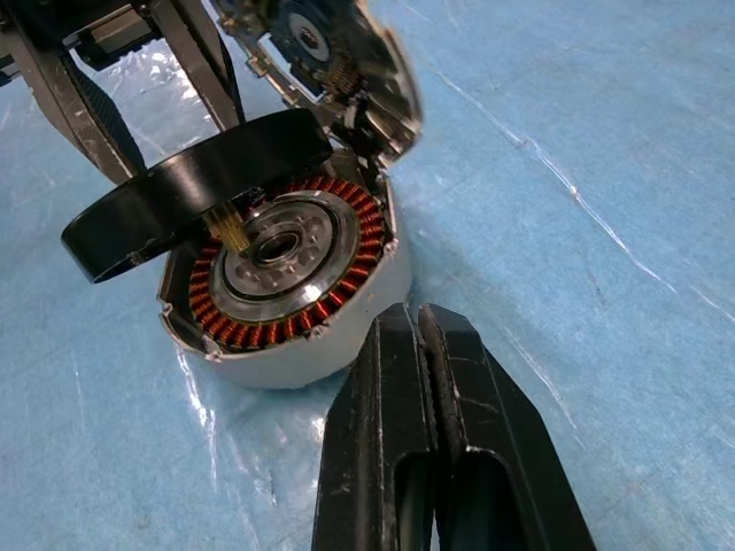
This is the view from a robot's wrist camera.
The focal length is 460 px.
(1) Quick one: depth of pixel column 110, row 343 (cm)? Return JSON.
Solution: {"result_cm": 19.0}
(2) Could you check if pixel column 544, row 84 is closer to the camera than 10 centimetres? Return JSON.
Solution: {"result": false}
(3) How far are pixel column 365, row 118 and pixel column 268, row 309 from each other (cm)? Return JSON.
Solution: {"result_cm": 6.3}
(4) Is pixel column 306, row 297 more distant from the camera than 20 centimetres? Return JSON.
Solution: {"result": false}
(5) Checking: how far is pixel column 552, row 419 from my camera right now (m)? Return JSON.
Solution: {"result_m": 0.143}
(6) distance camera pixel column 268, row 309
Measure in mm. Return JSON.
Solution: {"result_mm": 131}
